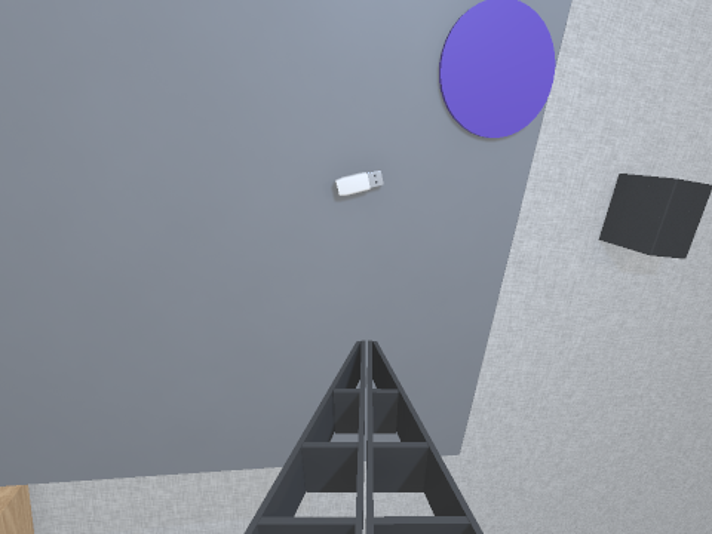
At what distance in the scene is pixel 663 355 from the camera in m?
1.660

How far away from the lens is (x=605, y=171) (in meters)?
1.326

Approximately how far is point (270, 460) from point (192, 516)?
136.2cm

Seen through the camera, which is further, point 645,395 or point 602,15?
point 645,395

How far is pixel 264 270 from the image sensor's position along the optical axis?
327 millimetres

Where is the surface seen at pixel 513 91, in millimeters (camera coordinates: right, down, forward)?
(132, -146, 315)

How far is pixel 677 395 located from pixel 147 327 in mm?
2293

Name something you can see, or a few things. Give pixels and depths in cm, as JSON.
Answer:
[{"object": "plug", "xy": [358, 183], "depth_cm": 31.1}, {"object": "coaster", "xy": [497, 68], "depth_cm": 30.7}]

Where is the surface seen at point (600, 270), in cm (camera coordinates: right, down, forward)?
(94.8, 1.4, 145.1)

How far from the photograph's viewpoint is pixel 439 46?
29.8cm

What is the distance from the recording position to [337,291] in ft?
1.130

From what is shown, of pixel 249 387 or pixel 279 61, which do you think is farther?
pixel 249 387

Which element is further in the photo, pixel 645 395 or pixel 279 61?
pixel 645 395

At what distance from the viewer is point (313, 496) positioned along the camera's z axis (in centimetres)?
151.2

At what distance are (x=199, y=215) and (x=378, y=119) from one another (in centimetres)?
15.8

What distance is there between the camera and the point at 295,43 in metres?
0.281

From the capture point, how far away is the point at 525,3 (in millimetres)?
300

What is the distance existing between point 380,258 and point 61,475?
1.088 feet
